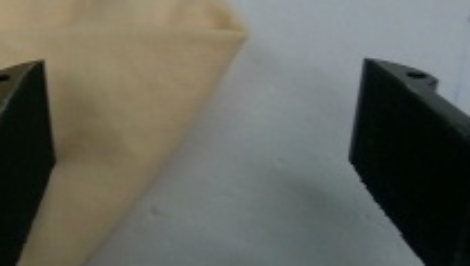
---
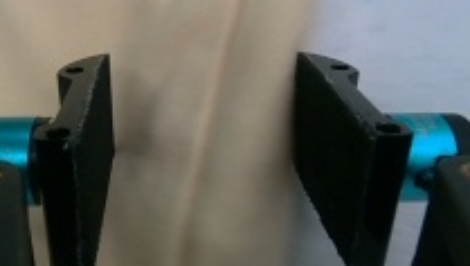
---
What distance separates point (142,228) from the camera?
10.2 centimeters
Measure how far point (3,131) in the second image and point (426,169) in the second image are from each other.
7.1 centimeters
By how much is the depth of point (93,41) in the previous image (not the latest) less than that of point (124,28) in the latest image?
2.6 centimeters
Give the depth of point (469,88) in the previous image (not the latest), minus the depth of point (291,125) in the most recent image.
2.7 centimeters
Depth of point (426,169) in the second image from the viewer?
8.5 centimeters
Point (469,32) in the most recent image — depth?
12.5 centimeters
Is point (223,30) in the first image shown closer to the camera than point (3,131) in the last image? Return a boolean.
false
